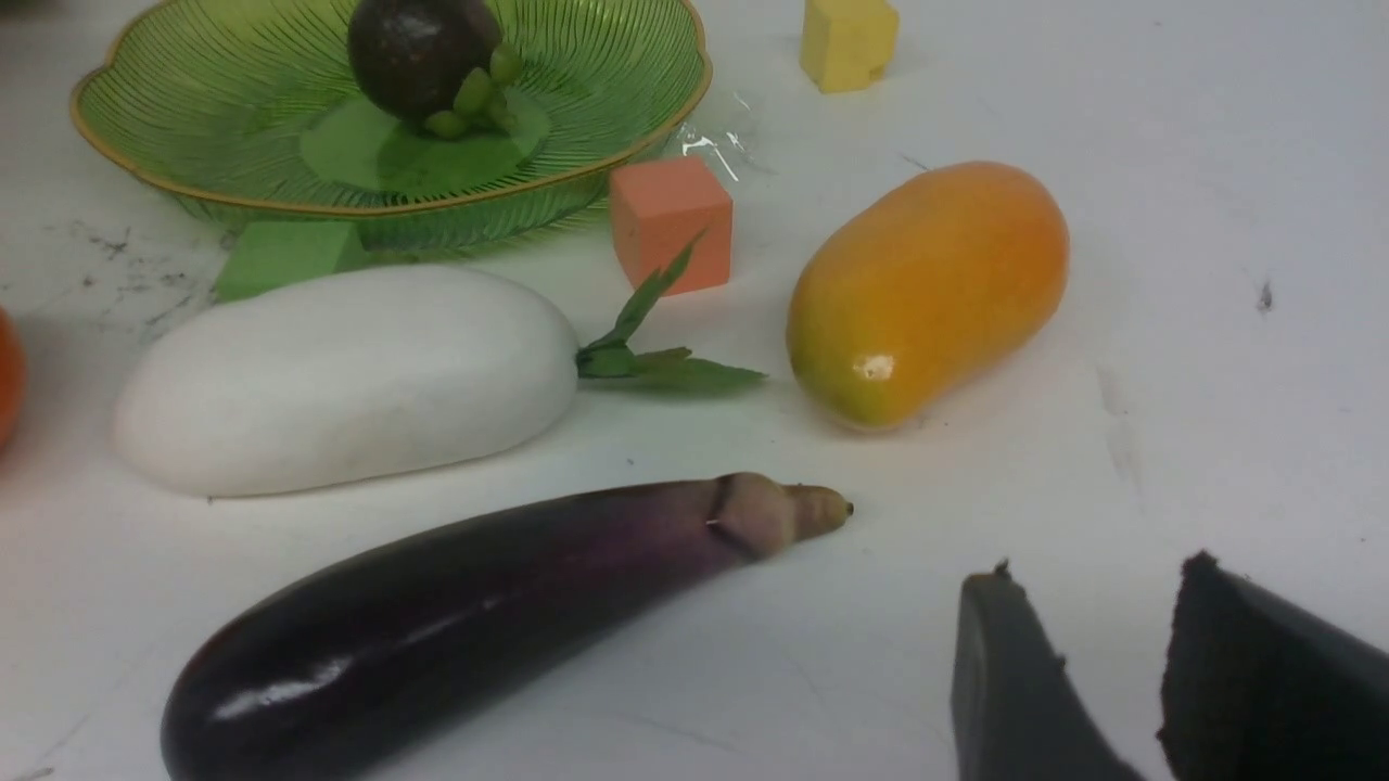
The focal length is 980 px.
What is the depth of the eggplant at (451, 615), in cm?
21.5
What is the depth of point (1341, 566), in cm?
26.9
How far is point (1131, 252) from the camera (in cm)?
37.8
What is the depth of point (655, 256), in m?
0.339
